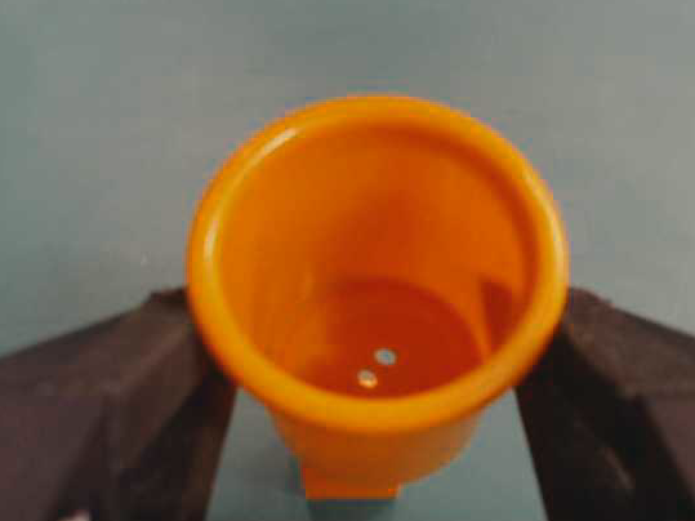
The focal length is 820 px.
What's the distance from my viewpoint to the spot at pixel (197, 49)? Approximately 29.8 centimetres.
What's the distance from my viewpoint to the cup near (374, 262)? Approximately 15.6 centimetres.
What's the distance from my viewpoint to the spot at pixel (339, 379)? Approximately 15.7 centimetres.
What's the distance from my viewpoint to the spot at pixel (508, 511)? Approximately 20.9 centimetres.
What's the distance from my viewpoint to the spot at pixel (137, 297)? Approximately 24.2 centimetres.
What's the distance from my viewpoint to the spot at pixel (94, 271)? Approximately 24.7 centimetres.
